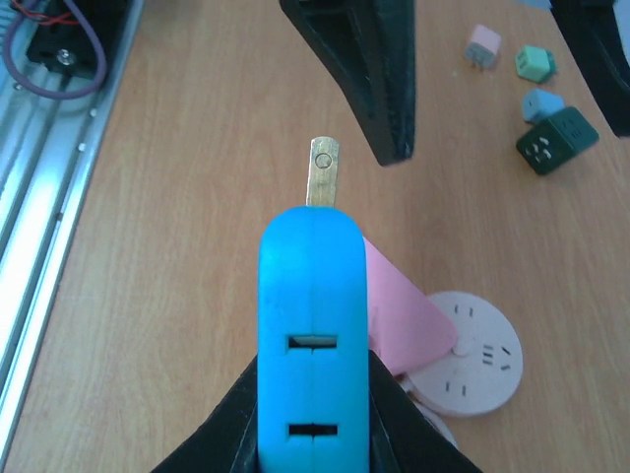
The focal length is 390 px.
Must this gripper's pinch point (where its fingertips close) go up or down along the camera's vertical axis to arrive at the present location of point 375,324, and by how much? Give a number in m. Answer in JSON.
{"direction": "down", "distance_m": 0.036}

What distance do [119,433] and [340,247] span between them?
29.1 centimetres

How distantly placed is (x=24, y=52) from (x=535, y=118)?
1.932ft

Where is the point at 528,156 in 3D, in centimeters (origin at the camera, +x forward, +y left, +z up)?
(48.1, -27.0, 9.7)

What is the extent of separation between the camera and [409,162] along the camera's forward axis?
0.438 m

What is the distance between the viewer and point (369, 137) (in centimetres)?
12.9

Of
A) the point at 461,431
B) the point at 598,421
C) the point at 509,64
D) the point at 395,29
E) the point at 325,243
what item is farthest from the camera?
the point at 509,64

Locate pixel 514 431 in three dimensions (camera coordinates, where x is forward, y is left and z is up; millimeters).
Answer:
(346, -183, -178)

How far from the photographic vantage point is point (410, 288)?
0.313 metres

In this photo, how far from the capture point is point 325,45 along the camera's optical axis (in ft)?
0.427

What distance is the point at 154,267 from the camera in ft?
1.062

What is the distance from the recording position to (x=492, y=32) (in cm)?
53.3

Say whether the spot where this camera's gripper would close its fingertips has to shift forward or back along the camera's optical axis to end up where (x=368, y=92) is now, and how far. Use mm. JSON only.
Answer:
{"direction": "forward", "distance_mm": 28}

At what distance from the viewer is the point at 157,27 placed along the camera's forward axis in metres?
0.423

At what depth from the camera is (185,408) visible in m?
0.289

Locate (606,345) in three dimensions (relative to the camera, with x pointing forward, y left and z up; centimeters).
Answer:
(40.9, -31.5, -11.9)

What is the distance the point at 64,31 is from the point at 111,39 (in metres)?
0.041

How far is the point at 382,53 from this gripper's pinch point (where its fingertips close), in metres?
0.085

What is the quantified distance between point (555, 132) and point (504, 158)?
0.060 meters

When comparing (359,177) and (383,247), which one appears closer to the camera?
(383,247)

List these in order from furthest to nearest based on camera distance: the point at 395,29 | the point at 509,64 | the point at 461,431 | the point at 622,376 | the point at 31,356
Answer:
the point at 509,64 > the point at 622,376 > the point at 461,431 > the point at 31,356 > the point at 395,29

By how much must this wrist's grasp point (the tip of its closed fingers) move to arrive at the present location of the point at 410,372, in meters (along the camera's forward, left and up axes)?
(0.211, -0.078, -0.077)

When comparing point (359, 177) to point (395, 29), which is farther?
point (359, 177)

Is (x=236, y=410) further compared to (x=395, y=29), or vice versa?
(x=395, y=29)

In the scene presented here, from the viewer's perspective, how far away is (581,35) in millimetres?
150

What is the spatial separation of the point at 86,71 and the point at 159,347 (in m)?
0.274

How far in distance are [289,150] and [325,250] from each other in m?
0.355
